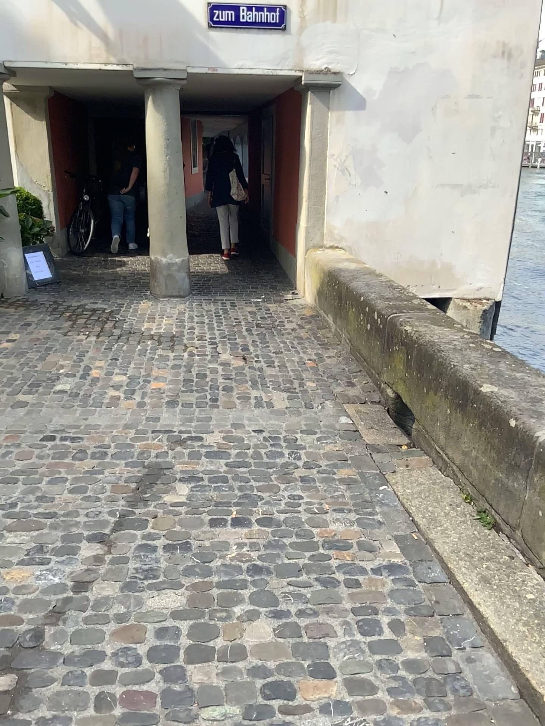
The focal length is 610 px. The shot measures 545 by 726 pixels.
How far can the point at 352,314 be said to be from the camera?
4840 mm

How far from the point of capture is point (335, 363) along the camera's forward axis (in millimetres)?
4883

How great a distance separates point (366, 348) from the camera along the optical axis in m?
4.61

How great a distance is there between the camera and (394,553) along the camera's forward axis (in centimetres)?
255

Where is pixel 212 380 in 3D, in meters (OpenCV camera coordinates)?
(-0.42, 0.18, 4.30)

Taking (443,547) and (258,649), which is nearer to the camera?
(258,649)

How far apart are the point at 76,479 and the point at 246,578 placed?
1.11 metres

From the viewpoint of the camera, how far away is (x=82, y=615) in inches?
83.2

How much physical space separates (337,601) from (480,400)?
3.65 feet

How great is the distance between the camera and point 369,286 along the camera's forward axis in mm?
4566

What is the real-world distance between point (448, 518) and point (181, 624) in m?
1.33

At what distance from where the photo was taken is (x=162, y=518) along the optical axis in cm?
271

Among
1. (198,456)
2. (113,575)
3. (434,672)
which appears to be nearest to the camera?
(434,672)

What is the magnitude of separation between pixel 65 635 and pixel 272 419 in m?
1.96

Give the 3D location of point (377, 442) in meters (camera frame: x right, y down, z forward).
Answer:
(0.63, 0.52, 3.58)

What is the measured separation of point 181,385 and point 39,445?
1.12 metres

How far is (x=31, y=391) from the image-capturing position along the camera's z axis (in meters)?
4.07

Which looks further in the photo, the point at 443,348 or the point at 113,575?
the point at 443,348

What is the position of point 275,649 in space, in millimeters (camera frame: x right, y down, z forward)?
(13, 979, 2012)

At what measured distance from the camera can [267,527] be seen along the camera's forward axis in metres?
2.70

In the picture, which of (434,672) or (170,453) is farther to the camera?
(170,453)

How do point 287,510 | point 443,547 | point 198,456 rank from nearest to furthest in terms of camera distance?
point 443,547 < point 287,510 < point 198,456

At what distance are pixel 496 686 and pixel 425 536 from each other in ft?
2.60
